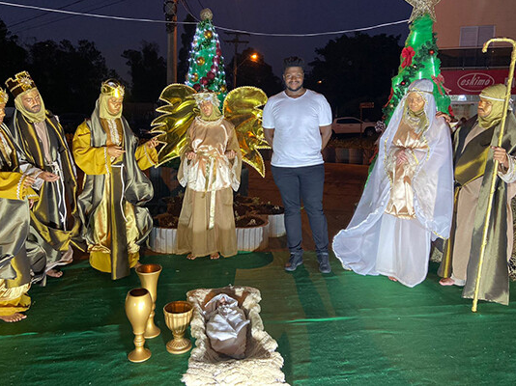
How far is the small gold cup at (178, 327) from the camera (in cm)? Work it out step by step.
Endpoints: (178, 300), (178, 354)
Physical size ≈ 35.4 cm
Apparent size = 354 − 300 = 54 px
Focal length ≈ 430 px
Depth = focal length × physical size / apparent size = 430 × 35.4 / 54 = 281.9 cm
